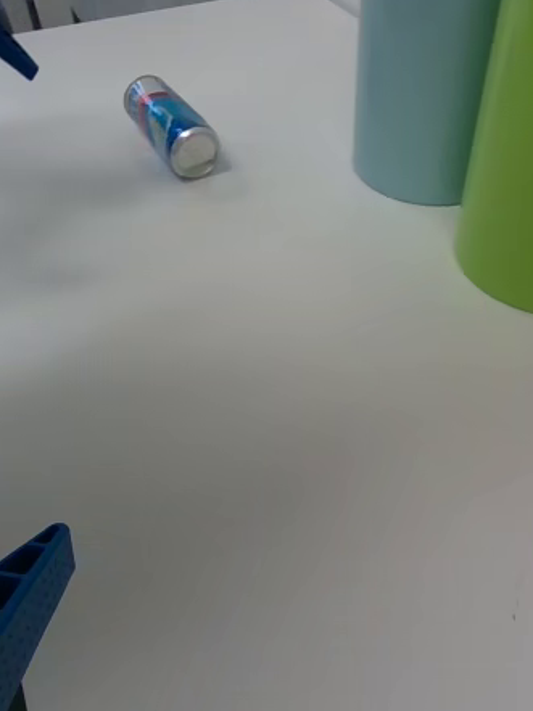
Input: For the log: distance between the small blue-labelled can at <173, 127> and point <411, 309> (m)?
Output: Estimated: 0.27 m.
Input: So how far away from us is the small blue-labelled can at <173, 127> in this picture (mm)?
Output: It's 569 mm away.
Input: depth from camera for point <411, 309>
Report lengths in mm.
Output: Close to 483 mm.
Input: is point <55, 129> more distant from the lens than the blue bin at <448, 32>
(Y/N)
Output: Y
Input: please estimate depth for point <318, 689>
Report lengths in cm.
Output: That's 30 cm.
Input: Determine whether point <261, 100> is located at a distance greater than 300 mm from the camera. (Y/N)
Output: Y
